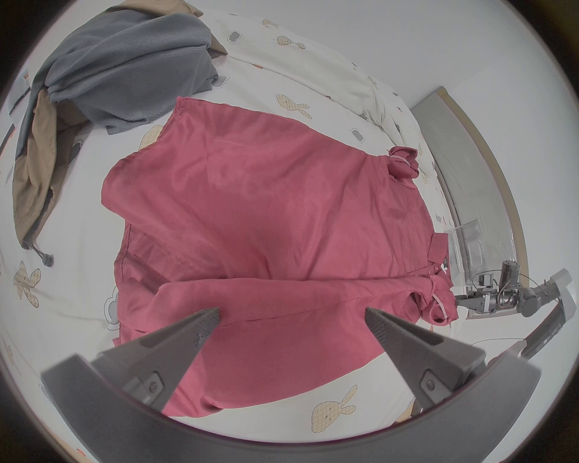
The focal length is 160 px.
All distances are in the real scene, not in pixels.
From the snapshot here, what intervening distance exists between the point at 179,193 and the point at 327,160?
0.19 meters

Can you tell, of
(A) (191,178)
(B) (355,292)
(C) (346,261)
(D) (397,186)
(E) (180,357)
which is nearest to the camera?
(E) (180,357)

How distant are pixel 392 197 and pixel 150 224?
1.222 ft

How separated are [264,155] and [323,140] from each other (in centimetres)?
9.9

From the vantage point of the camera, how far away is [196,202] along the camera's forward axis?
13.1 centimetres

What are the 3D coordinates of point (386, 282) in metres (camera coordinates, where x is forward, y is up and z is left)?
(0.190, -0.070, -0.134)

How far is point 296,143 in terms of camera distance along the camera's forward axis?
0.19 m

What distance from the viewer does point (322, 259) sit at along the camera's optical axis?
17.5 cm

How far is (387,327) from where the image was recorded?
0.209ft

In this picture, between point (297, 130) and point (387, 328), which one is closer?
point (387, 328)

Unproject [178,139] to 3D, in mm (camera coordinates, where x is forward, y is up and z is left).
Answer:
(143, 109, 131)

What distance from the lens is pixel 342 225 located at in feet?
0.65

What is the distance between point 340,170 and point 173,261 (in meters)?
0.23

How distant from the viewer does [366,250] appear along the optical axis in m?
0.21

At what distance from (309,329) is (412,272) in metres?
0.26

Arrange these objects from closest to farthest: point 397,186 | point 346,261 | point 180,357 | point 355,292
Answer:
point 180,357
point 355,292
point 346,261
point 397,186

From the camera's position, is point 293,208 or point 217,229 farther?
point 293,208

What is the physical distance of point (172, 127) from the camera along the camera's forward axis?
141mm

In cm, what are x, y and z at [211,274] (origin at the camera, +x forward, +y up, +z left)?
(12.5, -3.6, 6.7)

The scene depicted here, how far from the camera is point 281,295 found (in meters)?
0.12

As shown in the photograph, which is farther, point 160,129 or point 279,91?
point 279,91

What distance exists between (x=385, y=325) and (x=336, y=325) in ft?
0.31

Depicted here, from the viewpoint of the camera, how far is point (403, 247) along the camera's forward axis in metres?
0.27
